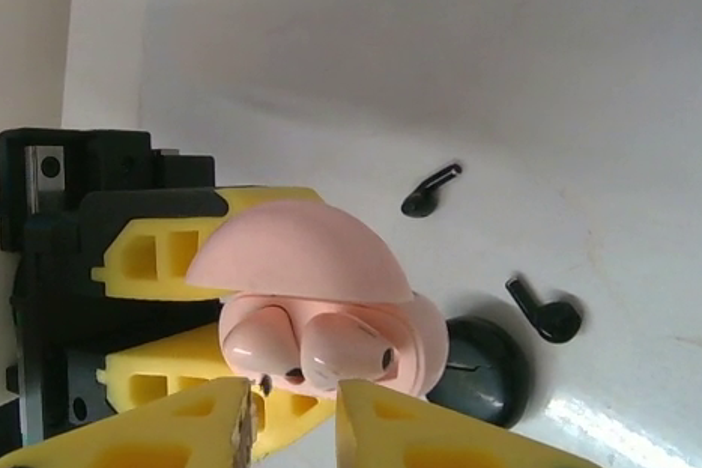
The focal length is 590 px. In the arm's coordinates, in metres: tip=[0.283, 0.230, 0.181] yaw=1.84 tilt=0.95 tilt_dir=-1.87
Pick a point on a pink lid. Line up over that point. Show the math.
Pink lid: pixel (304, 249)
Where the gripper would land: (396, 372)
Gap right in the picture ≈ -0.007 m
Gap up in the picture ≈ 0.024 m
Picture right, in the arm's axes = (cos(yaw), sin(yaw)) = (cos(1.84), sin(1.84)) = (-0.266, 0.964)
Picture up, in the arm's axes = (-sin(yaw), cos(yaw)) = (-0.964, -0.266)
Move = gap right × picture right + gap up × picture up = -0.007 × (-0.266, 0.964) + 0.024 × (-0.964, -0.266) = (-0.021, -0.013) m
New position = tip + move = (0.283, 0.230) + (-0.021, -0.013) = (0.262, 0.217) m
Distance to move = √((-0.021)² + (-0.013)²) = 0.025 m
Already lined up (within 0.02 m)? 0.025 ≥ 0.02, so no
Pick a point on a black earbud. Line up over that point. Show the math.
Black earbud: pixel (420, 203)
Where the gripper would land: (396, 372)
Gap right in the picture ≈ -0.098 m (as if seen from straight overhead; perspective puts the point's pixel right of the landing spot)
Gap up in the picture ≈ 0.026 m
Picture right, in the arm's axes = (cos(yaw), sin(yaw)) = (cos(1.84), sin(1.84)) = (-0.266, 0.964)
Picture up, in the arm's axes = (-sin(yaw), cos(yaw)) = (-0.964, -0.266)
Move = gap right × picture right + gap up × picture up = -0.098 × (-0.266, 0.964) + 0.026 × (-0.964, -0.266) = (0.001, -0.101) m
New position = tip + move = (0.283, 0.230) + (0.001, -0.101) = (0.284, 0.129) m
Distance to move = √(0.001² + (-0.101)²) = 0.101 m
Already lined up (within 0.02 m)? 0.101 ≥ 0.02, so no
